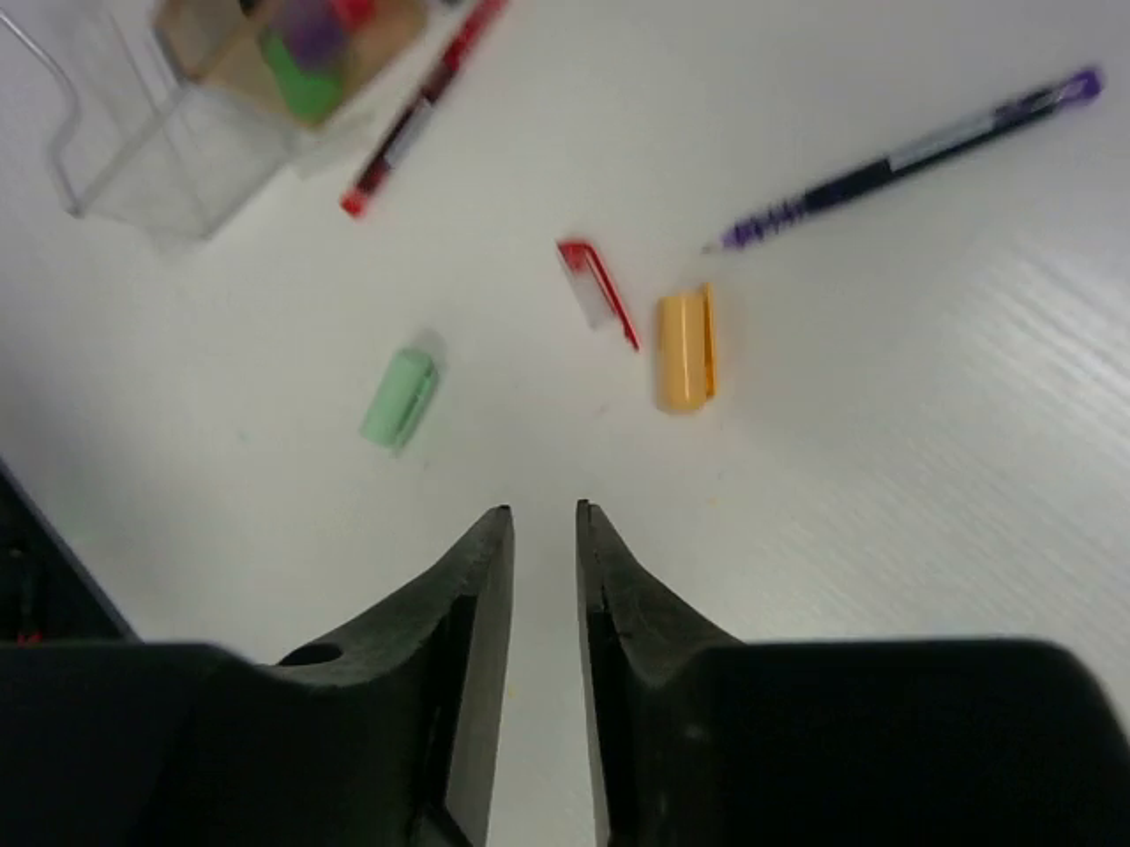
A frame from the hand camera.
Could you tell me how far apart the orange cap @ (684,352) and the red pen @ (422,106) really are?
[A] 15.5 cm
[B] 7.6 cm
[A]
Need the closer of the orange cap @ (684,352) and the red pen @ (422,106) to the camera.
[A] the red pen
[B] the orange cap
[B]
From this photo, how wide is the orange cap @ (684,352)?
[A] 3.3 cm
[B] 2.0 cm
[B]
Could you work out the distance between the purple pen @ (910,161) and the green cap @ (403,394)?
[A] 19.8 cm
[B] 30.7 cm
[A]
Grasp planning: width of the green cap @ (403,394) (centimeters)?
2.0 cm
